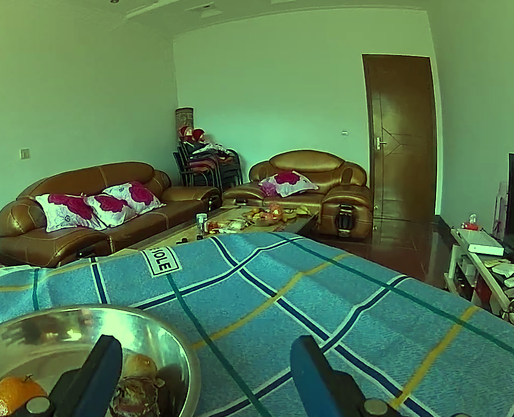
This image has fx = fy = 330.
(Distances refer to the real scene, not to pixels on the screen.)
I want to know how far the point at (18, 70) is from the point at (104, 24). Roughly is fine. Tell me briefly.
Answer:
I get 1.4 m.
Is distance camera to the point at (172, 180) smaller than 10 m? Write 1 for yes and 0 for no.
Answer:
1
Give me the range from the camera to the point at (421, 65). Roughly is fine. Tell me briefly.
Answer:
Somewhere near 3.5 m.
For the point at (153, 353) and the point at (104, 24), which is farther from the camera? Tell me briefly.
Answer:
The point at (104, 24) is further away.
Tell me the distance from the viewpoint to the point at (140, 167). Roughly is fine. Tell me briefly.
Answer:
Depth: 3.5 m.
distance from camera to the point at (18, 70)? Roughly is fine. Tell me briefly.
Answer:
2.2 m.
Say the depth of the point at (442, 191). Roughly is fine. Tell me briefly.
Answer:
3.7 m.
